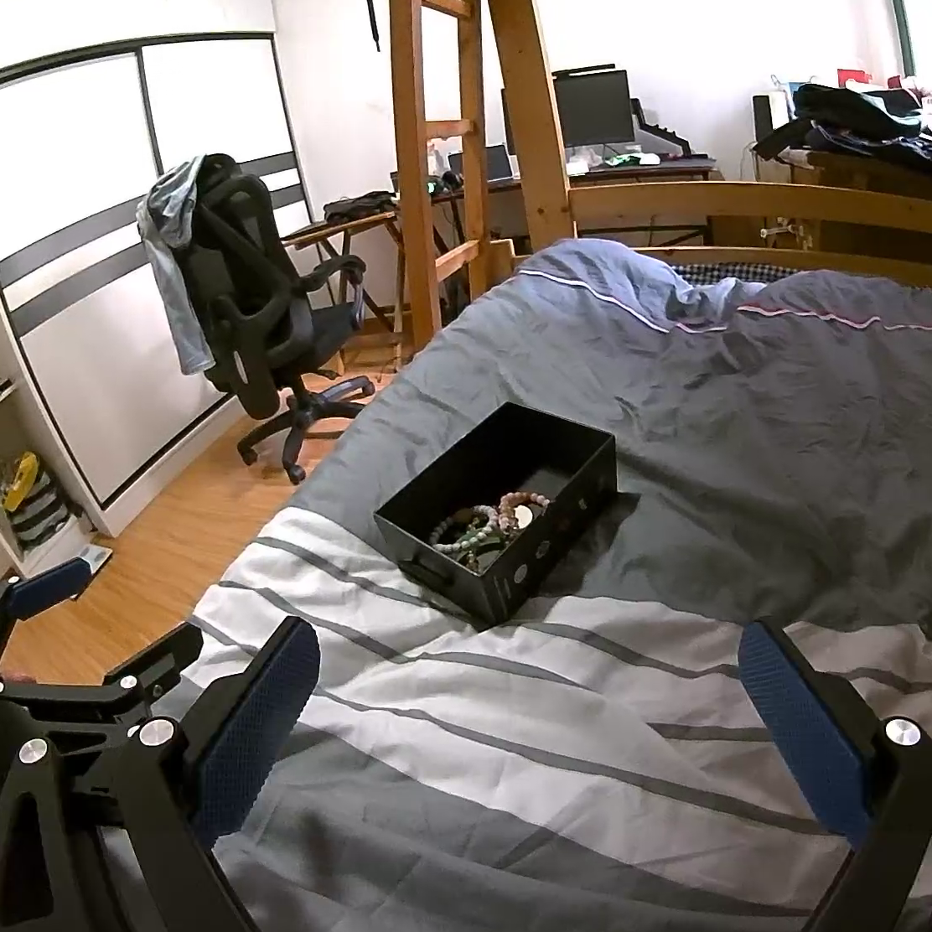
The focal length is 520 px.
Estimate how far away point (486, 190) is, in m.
0.986
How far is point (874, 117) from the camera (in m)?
0.784
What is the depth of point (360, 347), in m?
2.484
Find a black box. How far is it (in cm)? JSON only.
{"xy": [520, 448], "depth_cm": 50.8}
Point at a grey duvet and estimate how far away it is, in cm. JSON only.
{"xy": [547, 819], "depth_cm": 23.6}
